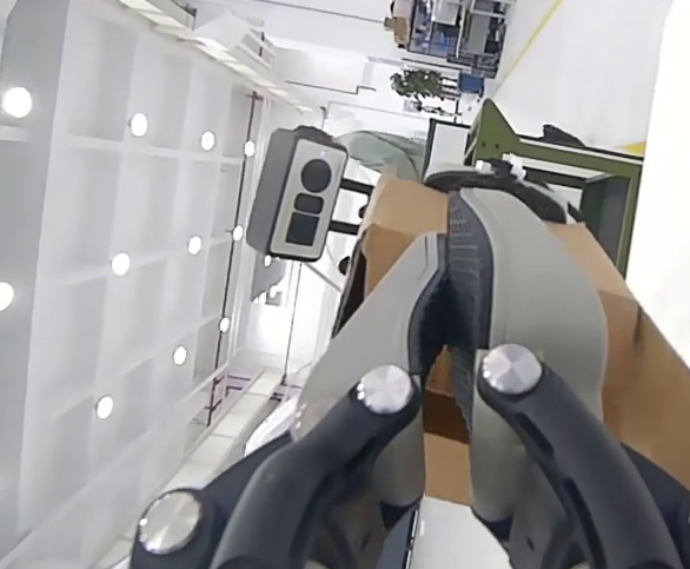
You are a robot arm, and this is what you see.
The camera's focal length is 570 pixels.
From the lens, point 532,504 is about 8 centimetres away.
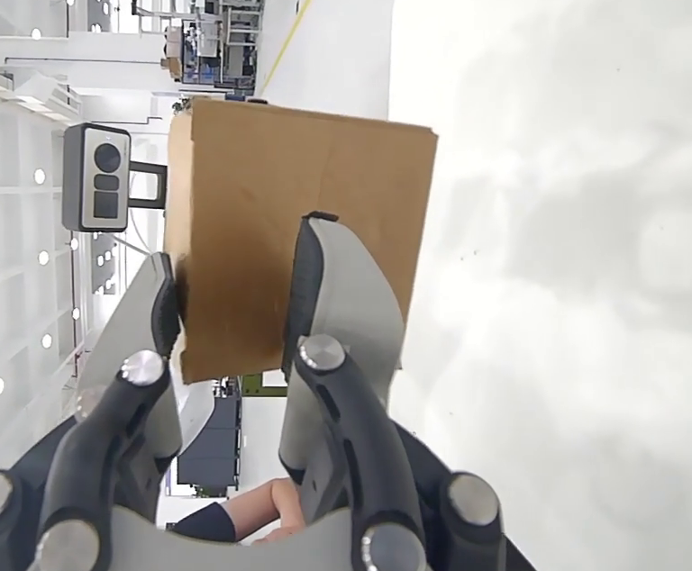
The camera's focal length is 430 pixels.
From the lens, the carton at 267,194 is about 12 centimetres away.
